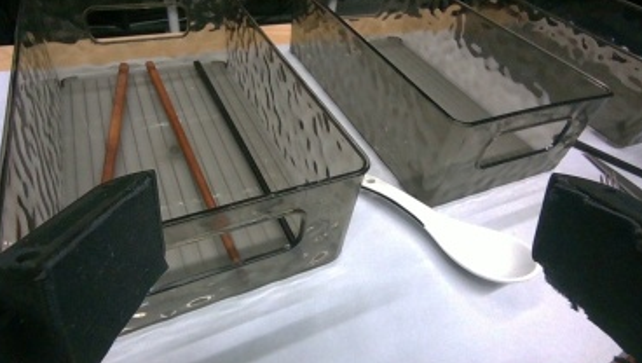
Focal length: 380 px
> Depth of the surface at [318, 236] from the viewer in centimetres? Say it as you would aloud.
twenty centimetres
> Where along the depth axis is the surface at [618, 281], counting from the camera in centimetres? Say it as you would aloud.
seven centimetres
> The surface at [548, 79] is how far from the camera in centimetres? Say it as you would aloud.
thirty-two centimetres
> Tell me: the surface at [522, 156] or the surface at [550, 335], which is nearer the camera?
the surface at [550, 335]
